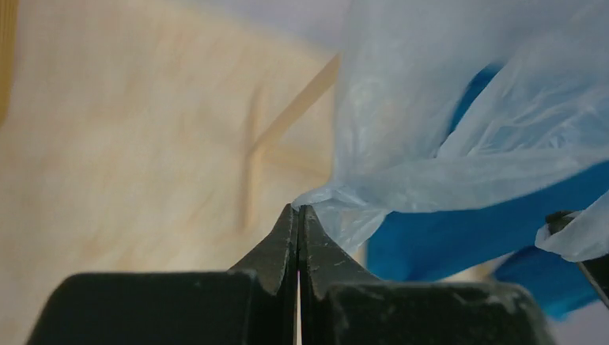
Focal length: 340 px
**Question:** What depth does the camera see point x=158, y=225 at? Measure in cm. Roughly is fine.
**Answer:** 44

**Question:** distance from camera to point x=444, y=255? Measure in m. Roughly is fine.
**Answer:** 0.57

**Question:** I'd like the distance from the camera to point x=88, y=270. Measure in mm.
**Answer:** 369

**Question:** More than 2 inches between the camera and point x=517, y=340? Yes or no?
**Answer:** No

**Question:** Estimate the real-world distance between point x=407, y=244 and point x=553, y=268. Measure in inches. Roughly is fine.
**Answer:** 9

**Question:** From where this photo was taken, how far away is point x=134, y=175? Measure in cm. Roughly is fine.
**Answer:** 45

